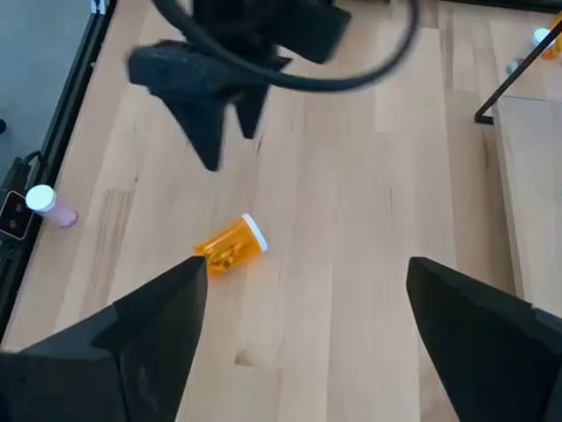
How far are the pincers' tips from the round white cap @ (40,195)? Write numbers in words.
thirty-five centimetres
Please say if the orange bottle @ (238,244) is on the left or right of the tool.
left
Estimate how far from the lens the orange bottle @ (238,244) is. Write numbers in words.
forty centimetres
